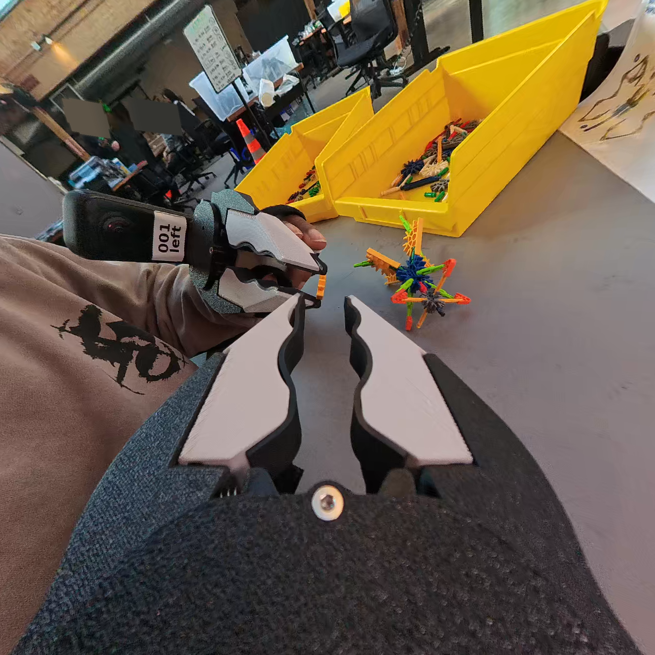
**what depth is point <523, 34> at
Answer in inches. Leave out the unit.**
13.9

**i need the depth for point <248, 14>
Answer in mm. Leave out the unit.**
4924

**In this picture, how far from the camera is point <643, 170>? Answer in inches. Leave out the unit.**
10.3

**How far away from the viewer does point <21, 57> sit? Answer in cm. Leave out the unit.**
481.3

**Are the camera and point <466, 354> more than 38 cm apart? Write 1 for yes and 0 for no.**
0

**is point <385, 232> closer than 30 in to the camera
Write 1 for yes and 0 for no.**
1

